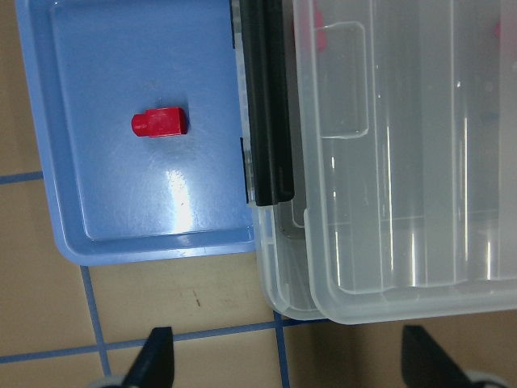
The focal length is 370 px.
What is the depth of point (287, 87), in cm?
30.3
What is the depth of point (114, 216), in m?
0.471
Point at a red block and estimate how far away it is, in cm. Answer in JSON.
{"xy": [160, 122], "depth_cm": 42.8}
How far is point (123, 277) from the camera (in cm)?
48.5
